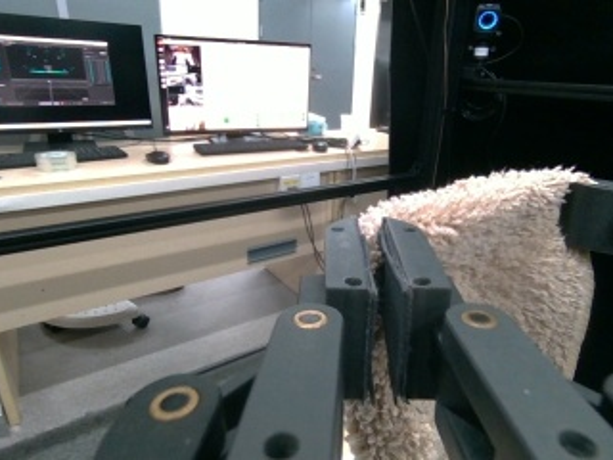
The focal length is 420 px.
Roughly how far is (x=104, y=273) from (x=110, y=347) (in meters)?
0.47

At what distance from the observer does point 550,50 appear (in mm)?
1155

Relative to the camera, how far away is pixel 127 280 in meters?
1.36

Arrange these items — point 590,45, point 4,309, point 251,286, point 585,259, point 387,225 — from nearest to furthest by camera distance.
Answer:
point 387,225 → point 585,259 → point 590,45 → point 4,309 → point 251,286

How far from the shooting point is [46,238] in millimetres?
886

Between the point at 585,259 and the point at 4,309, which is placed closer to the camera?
the point at 585,259

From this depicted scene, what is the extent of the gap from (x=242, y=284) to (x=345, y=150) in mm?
891

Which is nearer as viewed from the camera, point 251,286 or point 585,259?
point 585,259

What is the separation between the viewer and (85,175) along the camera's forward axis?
3.975ft

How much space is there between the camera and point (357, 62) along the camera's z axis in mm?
3087

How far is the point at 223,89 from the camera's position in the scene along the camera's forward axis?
5.314ft

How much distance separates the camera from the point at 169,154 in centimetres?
143.4

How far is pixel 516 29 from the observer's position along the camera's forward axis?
1.23 metres

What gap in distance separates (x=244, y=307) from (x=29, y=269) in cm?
90.9

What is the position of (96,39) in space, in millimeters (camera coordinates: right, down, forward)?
(-698, -636, 1417)

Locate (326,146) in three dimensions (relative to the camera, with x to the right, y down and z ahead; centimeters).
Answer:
(8.1, -32.7, 163.5)

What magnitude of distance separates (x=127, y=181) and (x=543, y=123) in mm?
1256
